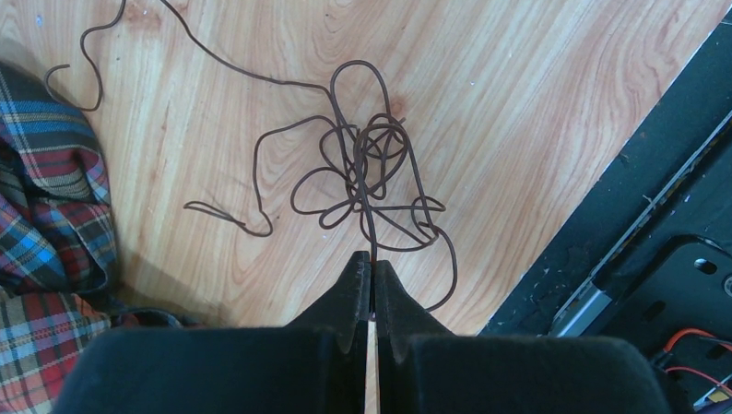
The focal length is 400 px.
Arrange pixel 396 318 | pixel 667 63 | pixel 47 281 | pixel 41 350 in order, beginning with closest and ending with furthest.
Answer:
pixel 396 318, pixel 667 63, pixel 41 350, pixel 47 281

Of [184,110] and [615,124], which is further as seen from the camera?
[184,110]

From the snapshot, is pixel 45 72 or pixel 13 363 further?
pixel 45 72

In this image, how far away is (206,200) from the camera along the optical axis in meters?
0.281

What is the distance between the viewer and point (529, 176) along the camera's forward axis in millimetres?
217

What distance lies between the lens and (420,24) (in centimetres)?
20.8

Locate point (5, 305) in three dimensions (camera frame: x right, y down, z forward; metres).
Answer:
(-0.216, 0.059, 0.239)

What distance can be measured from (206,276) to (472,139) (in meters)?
0.218

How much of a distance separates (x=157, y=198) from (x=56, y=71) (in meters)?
0.108

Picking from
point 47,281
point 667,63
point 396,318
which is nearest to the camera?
point 396,318

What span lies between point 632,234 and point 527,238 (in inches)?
2.42

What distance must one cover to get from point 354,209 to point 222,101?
0.107m

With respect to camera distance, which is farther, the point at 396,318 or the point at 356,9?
the point at 356,9

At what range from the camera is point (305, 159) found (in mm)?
251

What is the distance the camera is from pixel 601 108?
0.647 ft

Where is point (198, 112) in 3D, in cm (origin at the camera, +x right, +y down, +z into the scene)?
(-10.8, -6.1, 26.0)

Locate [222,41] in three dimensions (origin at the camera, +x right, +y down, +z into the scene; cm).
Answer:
(-8.6, -9.9, 24.0)

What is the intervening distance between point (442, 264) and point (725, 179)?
0.151 m

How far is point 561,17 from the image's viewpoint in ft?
0.624

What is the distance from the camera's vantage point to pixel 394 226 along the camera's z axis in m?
0.248

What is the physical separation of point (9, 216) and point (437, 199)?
27.3 cm

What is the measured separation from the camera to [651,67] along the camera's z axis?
18.6cm

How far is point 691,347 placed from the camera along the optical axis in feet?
0.709
